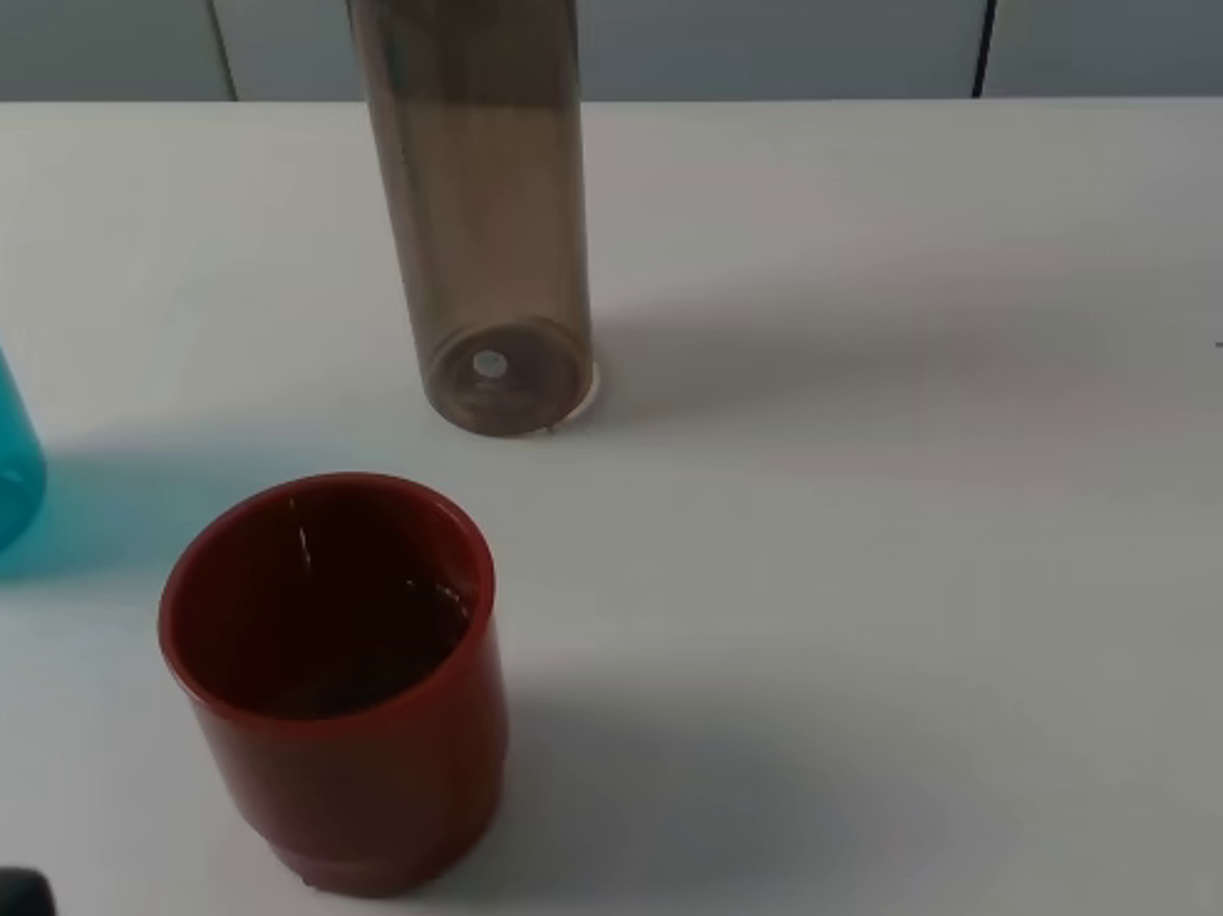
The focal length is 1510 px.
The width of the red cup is 3 inches.
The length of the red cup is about 4 inches.
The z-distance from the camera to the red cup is 17 inches.
